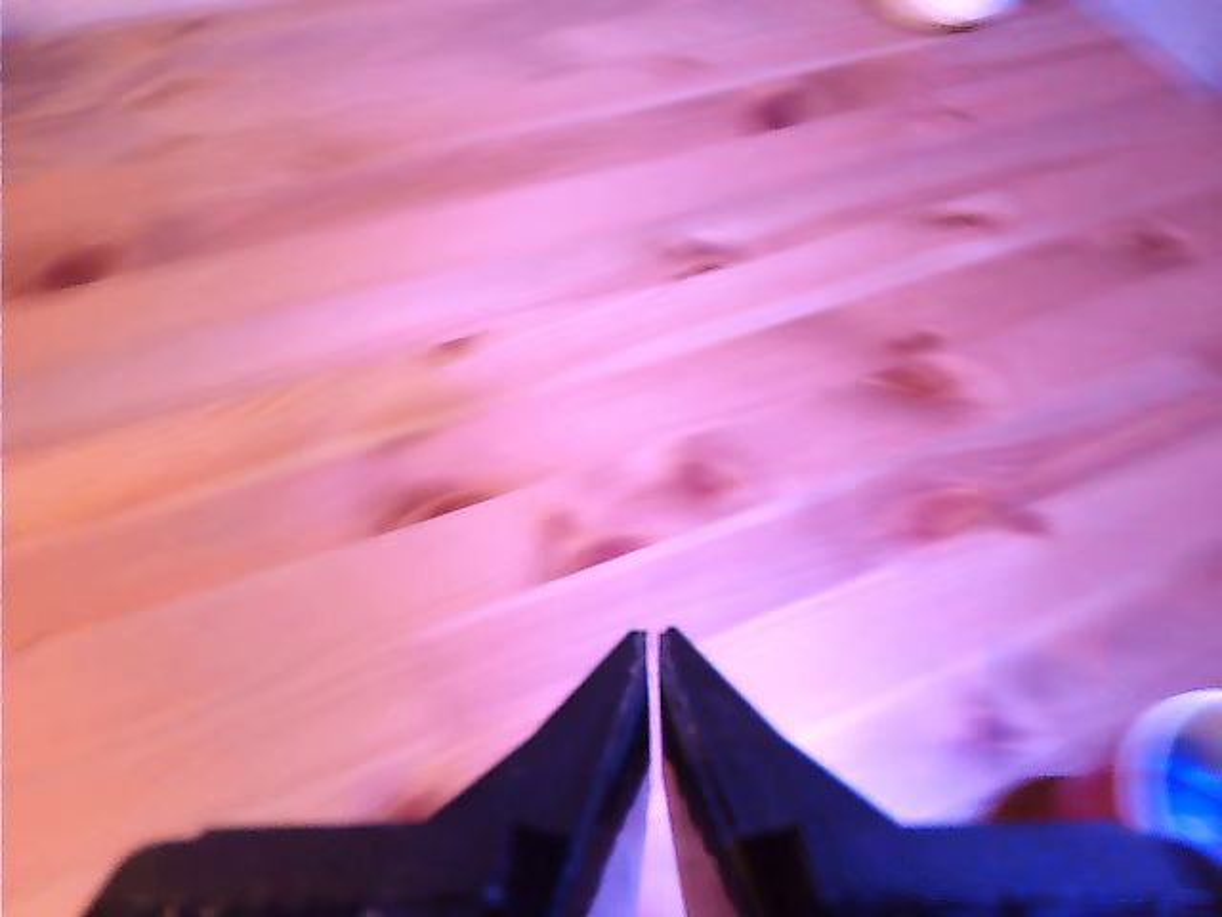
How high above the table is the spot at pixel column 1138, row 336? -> About 0.000 m.
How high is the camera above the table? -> About 0.329 m.
